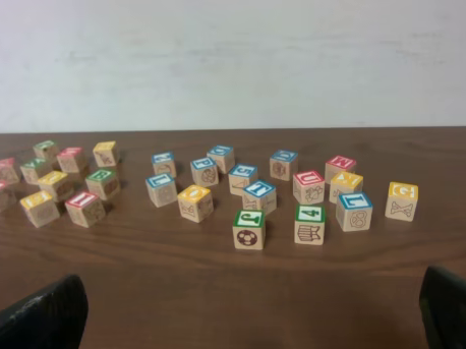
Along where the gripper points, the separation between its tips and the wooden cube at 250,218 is 228 mm.
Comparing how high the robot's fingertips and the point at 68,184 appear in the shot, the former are lower.
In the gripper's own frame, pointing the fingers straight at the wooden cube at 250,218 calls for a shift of 3 mm right and 108 mm down.
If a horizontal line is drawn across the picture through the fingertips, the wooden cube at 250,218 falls above it.
